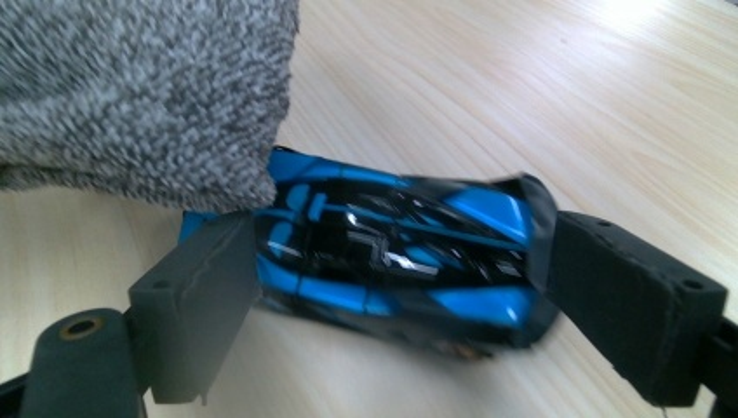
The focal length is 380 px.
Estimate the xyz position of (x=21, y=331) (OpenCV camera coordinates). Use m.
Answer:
(-0.138, 0.049, 0.150)

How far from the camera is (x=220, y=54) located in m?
0.08

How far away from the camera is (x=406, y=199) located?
14.2 centimetres

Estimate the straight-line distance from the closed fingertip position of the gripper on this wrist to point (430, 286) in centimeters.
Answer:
2.6

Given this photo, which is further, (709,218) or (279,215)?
(709,218)

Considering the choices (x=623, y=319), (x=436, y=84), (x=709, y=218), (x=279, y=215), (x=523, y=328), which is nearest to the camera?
(x=623, y=319)

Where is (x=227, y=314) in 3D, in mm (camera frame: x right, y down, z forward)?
(-29, 21, 77)

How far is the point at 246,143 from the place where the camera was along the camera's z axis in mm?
90

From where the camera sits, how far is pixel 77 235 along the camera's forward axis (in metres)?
0.17

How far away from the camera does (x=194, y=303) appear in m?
0.06

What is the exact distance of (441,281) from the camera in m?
0.13

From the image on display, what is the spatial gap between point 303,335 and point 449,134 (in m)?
0.12

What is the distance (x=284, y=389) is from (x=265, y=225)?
6.0 cm

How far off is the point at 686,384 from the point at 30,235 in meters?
0.24

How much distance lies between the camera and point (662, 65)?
0.23m

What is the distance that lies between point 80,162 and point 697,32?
1.105 ft

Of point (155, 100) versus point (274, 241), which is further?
point (274, 241)

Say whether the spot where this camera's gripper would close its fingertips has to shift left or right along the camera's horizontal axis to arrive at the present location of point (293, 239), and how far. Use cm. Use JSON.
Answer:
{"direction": "left", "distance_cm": 3.6}

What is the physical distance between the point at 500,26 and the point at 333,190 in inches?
7.45

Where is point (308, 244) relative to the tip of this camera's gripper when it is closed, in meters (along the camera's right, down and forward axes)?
(-0.030, 0.004, 0.022)

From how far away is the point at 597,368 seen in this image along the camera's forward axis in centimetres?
13.7

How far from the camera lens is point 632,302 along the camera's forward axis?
0.07 meters

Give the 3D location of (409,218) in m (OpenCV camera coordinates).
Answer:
(0.015, 0.003, 0.136)

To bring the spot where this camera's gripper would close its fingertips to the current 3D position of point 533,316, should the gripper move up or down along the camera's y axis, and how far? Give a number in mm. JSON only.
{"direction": "down", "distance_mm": 26}

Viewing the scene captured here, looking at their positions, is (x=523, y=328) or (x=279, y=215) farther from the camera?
(x=279, y=215)

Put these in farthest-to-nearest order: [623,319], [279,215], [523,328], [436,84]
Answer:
[436,84]
[279,215]
[523,328]
[623,319]

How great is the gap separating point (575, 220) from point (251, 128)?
0.08 m
